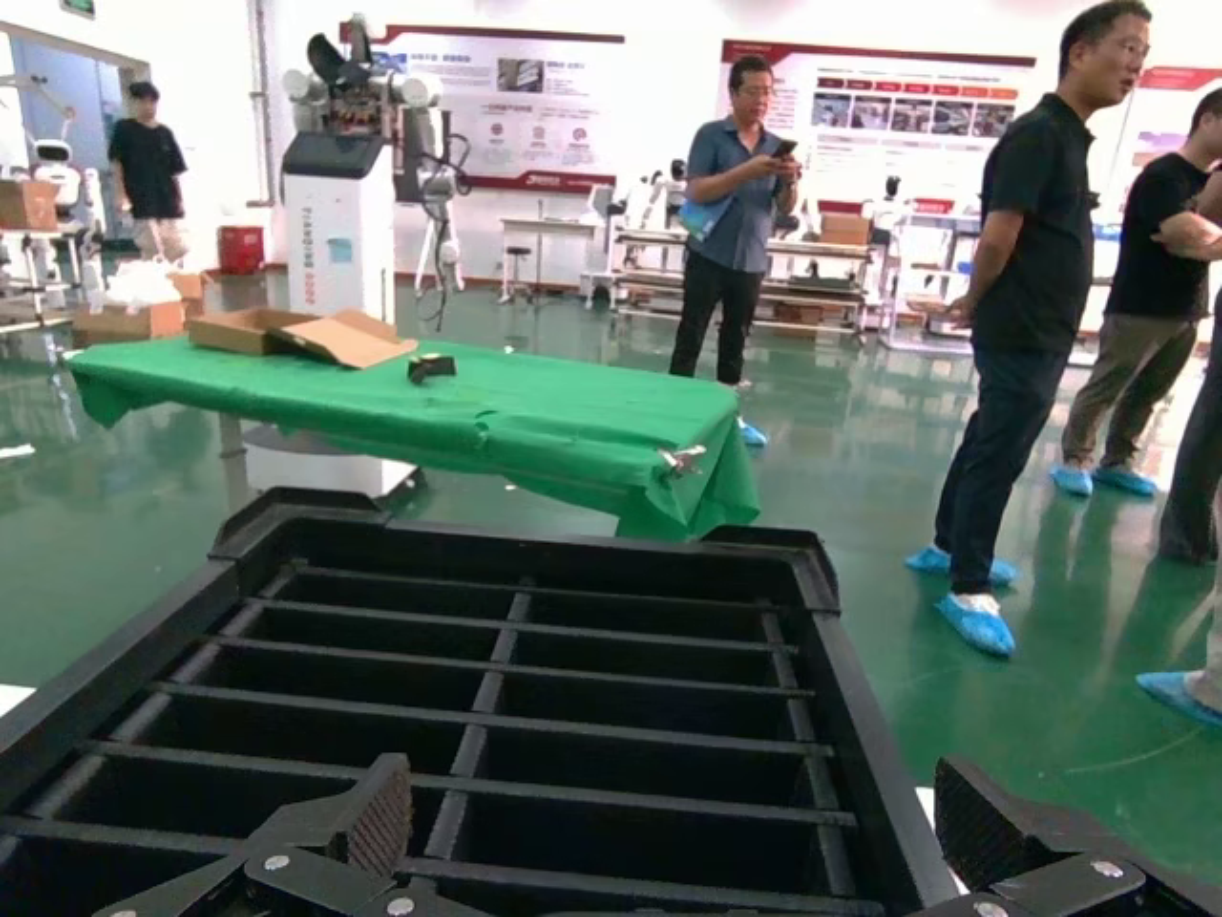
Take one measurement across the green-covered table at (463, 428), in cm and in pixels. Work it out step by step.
Physical size ≈ 133.5 cm
Edges: (72, 371), (750, 470)
Size in the image = √((750 − 72)² + (470 − 371)²) = 685 px
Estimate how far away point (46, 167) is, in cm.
452.7
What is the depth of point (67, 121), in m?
5.152
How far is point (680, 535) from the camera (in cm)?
110.7
